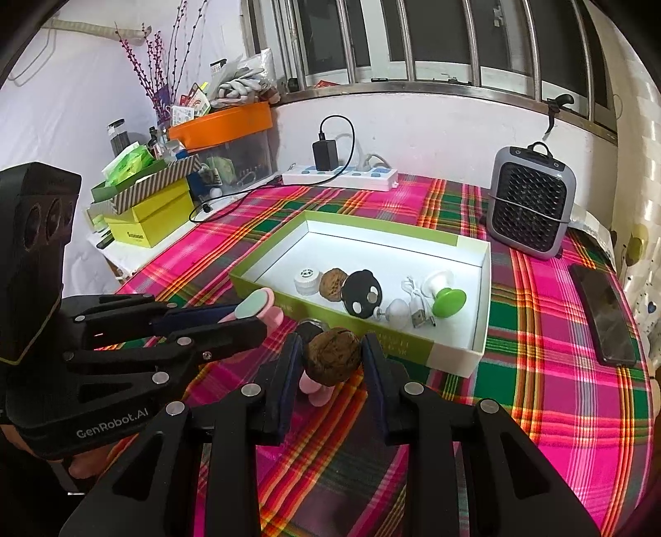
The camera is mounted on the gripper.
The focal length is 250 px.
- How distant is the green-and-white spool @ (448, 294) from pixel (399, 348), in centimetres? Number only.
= 6.1
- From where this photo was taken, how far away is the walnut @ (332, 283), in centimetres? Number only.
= 22.8
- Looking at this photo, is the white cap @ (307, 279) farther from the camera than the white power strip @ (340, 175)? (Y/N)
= N
